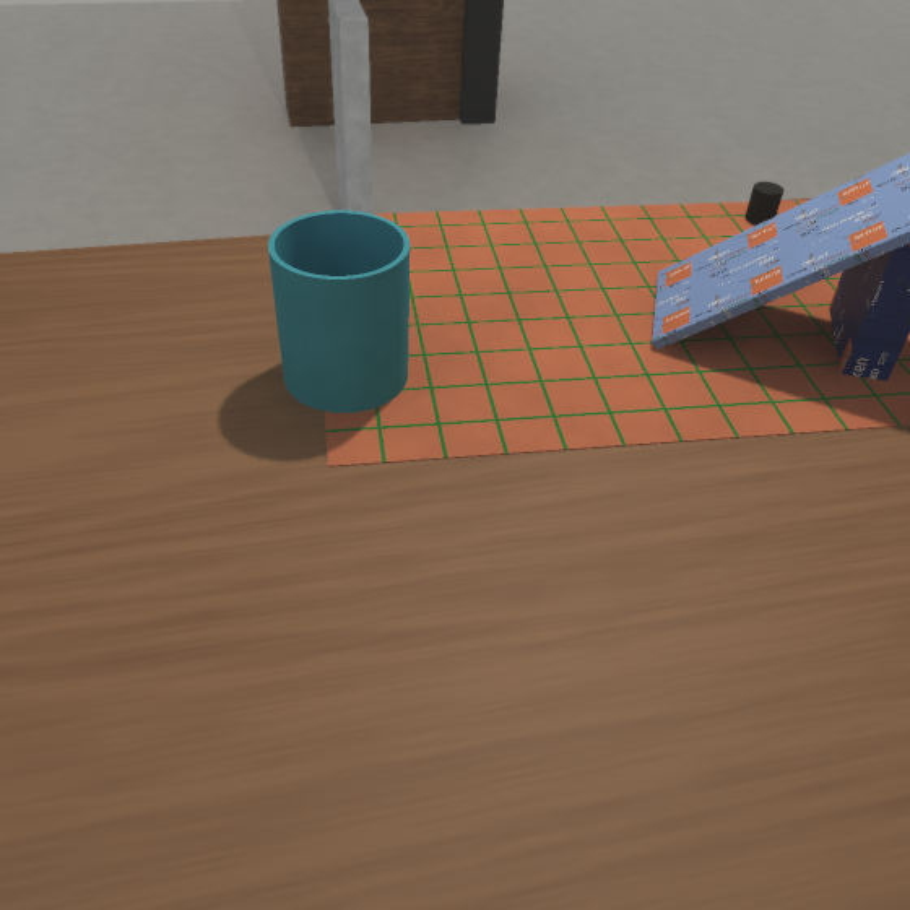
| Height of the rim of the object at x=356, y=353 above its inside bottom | 3.7 inches |
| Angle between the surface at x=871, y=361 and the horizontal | 90° |
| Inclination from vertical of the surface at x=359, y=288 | 0° |
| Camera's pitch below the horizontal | 42° |
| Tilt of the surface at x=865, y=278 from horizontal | 90° |
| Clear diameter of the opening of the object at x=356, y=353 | 3.0 inches |
